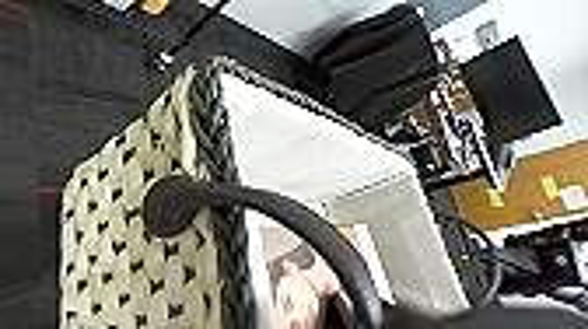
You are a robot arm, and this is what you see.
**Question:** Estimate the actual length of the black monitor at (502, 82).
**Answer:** 55.6 centimeters

